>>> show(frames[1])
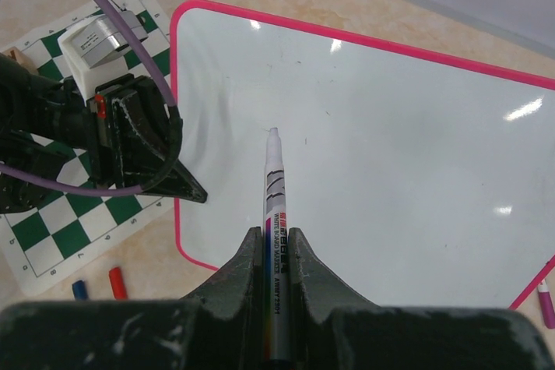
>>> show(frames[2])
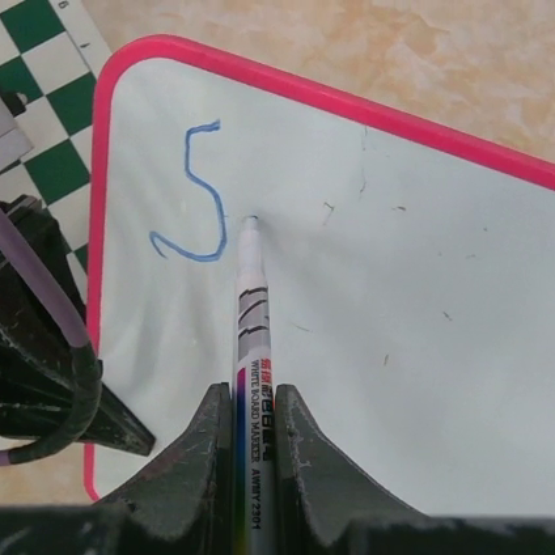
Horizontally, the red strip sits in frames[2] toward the left.
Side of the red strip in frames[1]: right.
